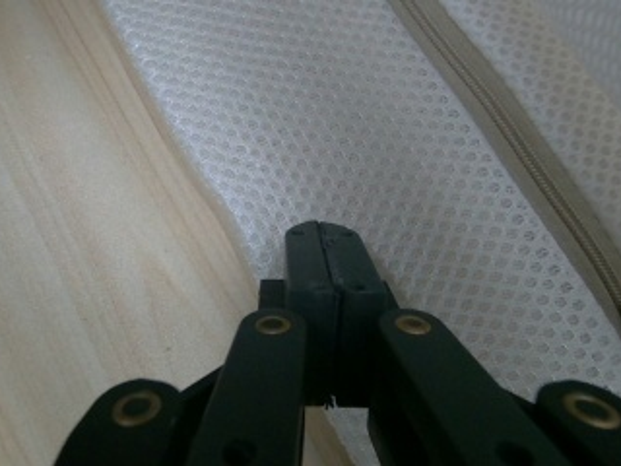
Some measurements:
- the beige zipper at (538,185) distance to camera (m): 0.102
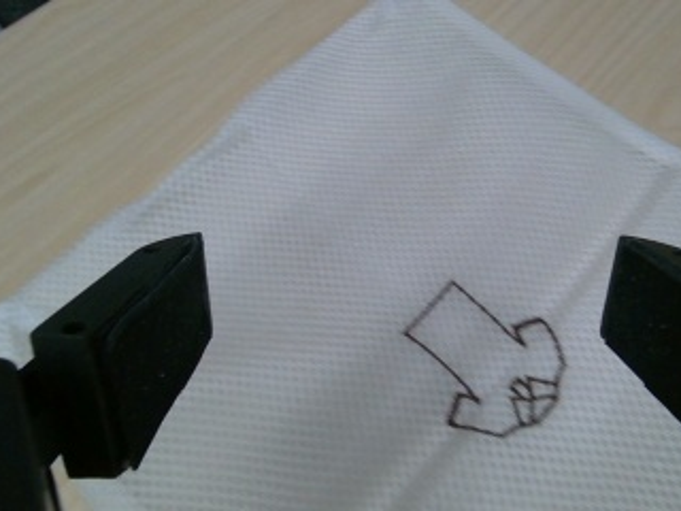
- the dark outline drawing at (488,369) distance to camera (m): 0.195
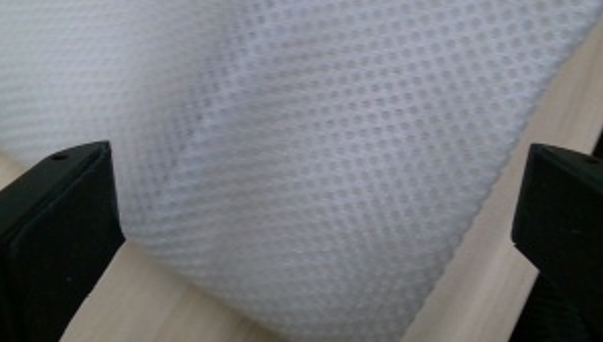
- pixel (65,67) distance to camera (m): 0.166
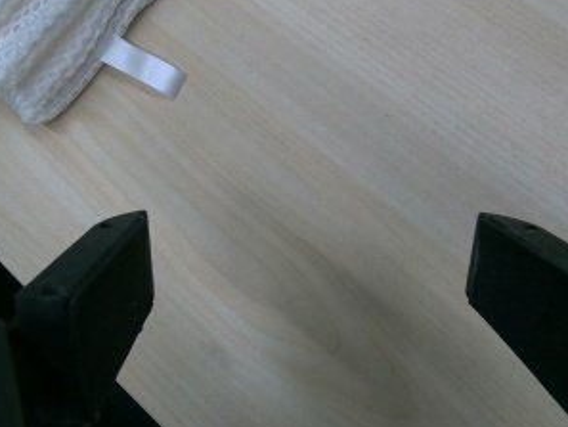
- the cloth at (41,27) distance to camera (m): 0.142
